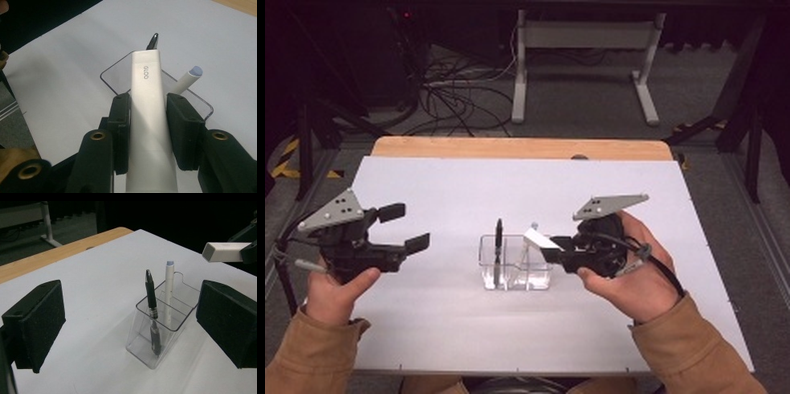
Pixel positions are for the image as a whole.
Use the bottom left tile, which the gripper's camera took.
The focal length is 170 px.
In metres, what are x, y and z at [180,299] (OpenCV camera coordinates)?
(0.096, 0.004, 0.332)

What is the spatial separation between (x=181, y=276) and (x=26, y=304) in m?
0.28

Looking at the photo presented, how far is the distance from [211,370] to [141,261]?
13.28 inches

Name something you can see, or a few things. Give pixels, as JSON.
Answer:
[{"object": "black pen", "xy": [152, 311]}, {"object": "clear holder", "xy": [157, 333]}]

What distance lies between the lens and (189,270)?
522 mm

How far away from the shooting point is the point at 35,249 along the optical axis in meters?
1.77

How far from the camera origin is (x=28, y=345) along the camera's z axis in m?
0.07

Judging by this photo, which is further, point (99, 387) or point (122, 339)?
point (122, 339)

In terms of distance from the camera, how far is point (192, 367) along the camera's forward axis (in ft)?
0.97

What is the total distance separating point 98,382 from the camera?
9.94 inches

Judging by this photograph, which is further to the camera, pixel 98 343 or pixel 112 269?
pixel 112 269

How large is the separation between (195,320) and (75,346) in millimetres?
249

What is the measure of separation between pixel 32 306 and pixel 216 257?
0.714ft

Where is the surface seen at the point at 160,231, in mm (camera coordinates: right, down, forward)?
(204, -424, 1140)

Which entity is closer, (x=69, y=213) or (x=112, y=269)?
(x=112, y=269)

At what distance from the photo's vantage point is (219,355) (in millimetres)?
320

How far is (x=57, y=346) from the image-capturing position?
0.930 ft

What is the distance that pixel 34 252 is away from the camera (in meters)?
1.73
